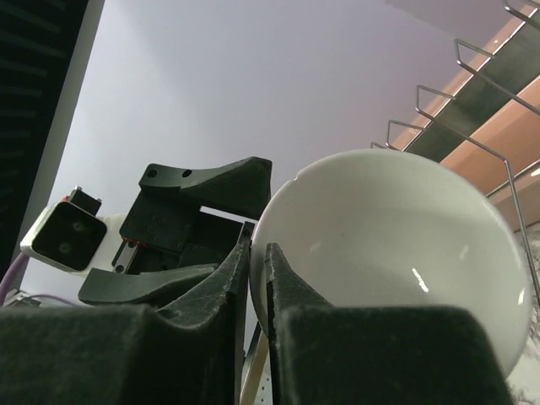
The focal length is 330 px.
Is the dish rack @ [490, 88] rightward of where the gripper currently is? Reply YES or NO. YES
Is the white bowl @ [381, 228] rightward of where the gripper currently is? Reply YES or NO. YES
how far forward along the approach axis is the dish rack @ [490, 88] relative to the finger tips Roughly 9.4 cm
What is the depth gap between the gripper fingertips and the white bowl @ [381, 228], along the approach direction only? Roughly 2.0 cm
